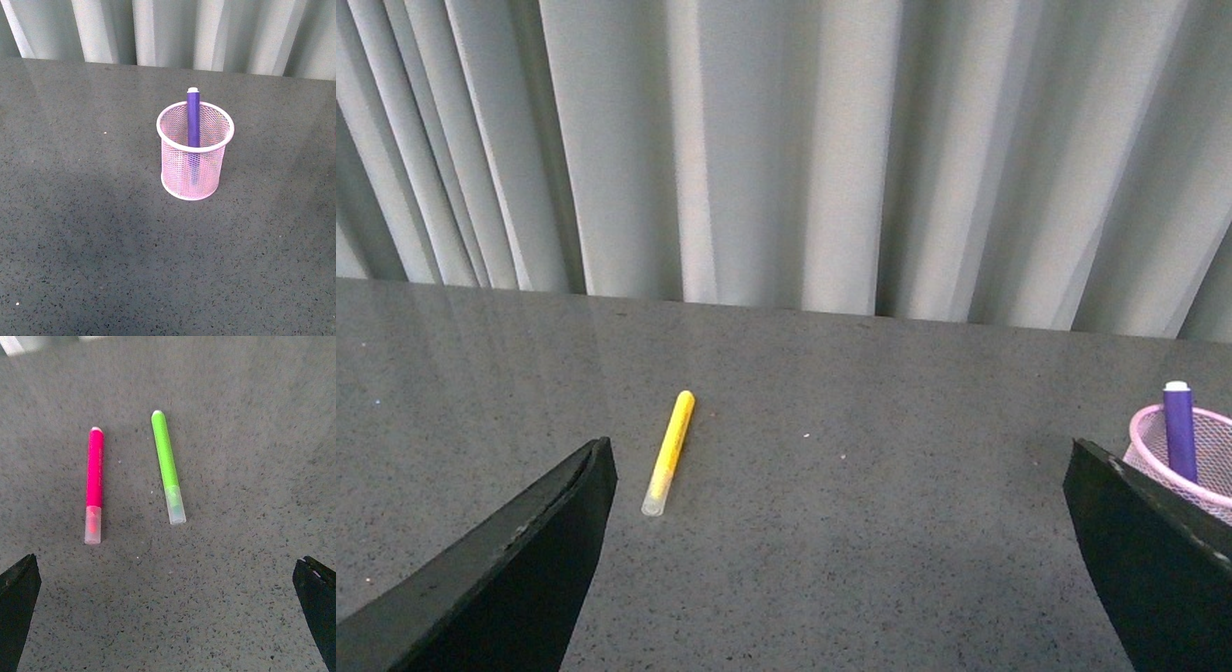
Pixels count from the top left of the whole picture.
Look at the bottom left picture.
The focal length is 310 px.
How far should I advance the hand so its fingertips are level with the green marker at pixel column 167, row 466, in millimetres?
Roughly 211 mm ahead of the tips.

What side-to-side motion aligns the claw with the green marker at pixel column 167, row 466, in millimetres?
Probably 23 mm right.

